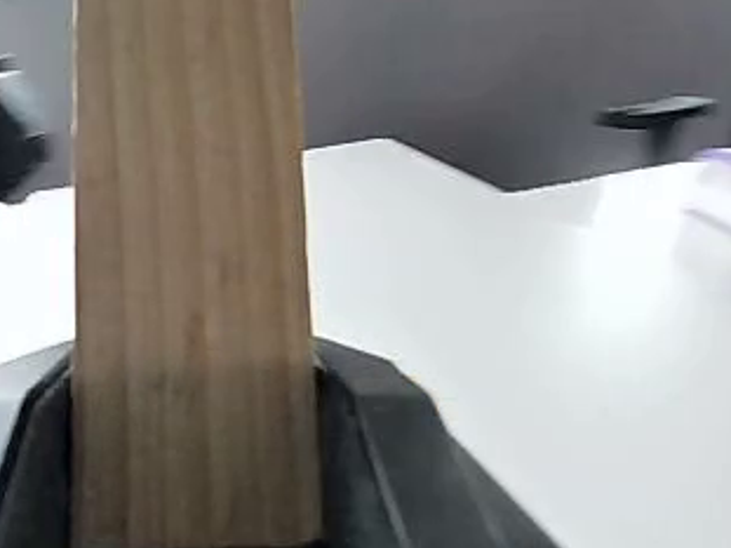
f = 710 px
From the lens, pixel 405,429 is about 0.073m away.
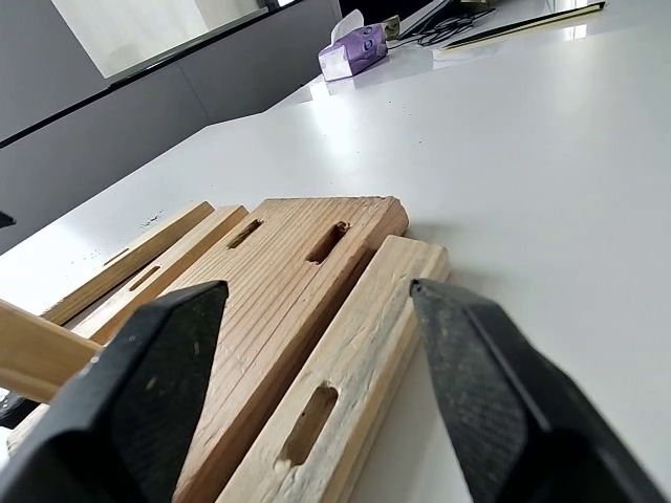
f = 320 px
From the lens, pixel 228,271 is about 0.213m away.
